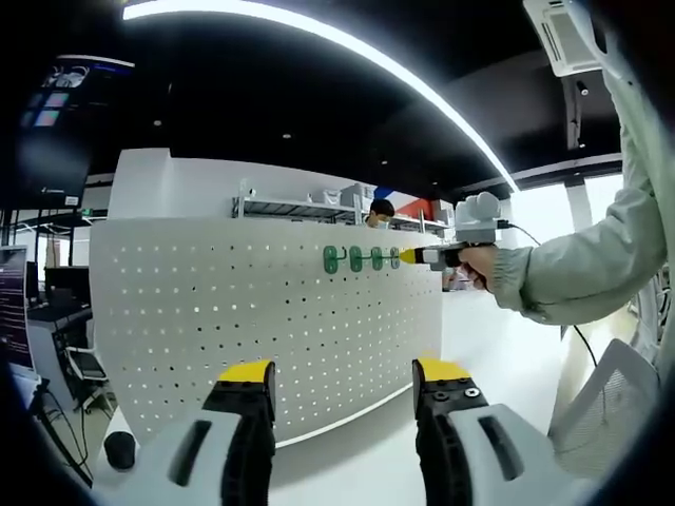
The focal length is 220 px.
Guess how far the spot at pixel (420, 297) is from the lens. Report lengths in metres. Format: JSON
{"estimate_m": 0.490}

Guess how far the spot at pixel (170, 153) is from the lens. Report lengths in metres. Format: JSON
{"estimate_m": 2.007}

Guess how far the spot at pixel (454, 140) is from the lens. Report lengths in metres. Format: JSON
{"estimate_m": 2.739}

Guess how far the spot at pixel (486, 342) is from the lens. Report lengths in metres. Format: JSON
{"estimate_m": 0.634}

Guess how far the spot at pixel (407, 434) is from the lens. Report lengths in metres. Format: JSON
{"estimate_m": 0.285}

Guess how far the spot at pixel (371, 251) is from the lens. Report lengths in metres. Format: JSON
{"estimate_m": 0.406}

